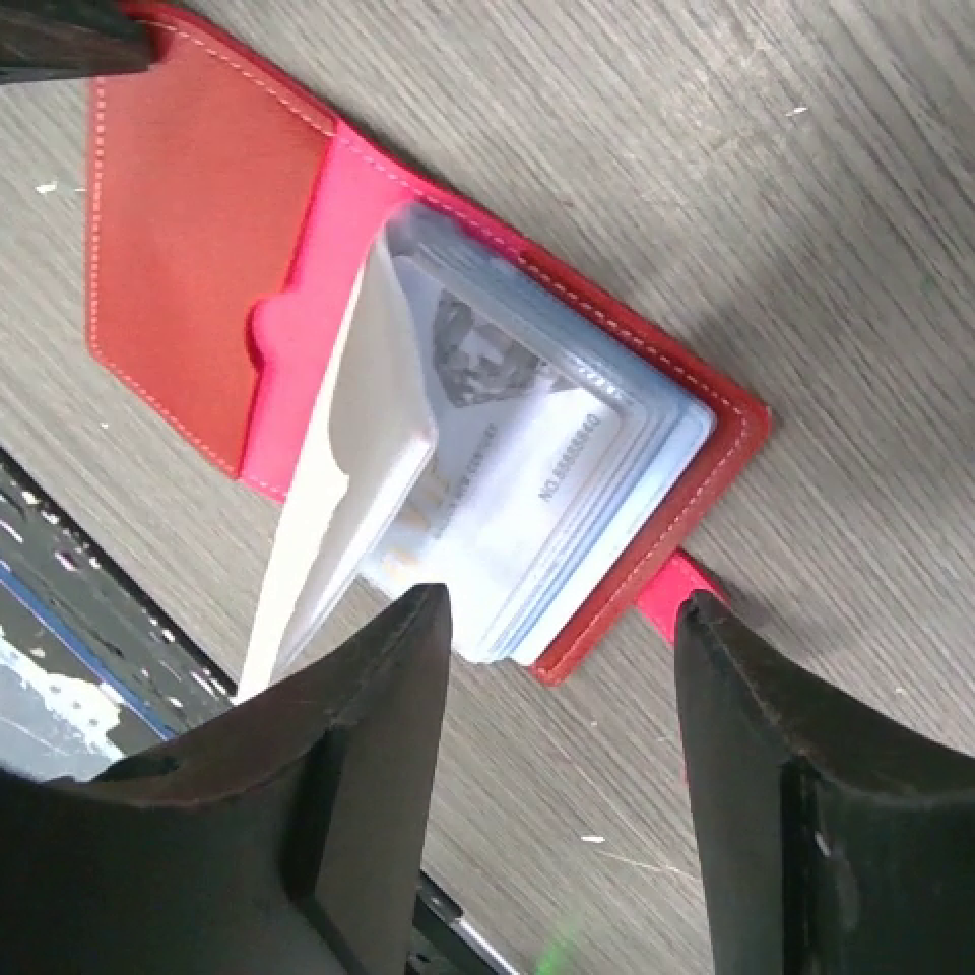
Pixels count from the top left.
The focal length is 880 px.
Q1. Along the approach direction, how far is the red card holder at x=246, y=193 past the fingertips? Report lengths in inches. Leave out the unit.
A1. 3.4

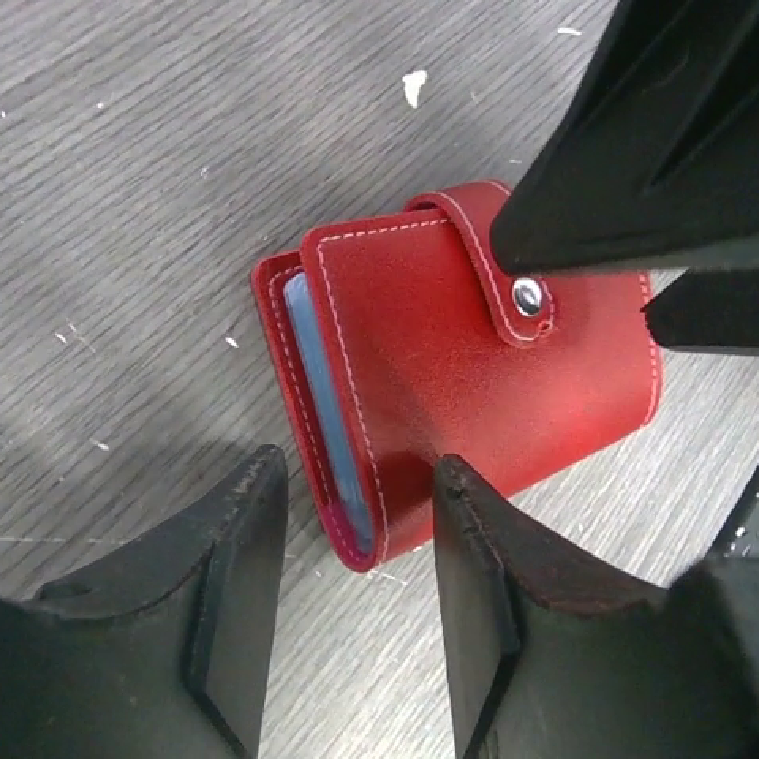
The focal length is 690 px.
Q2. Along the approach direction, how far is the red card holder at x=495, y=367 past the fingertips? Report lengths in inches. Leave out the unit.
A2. 0.9

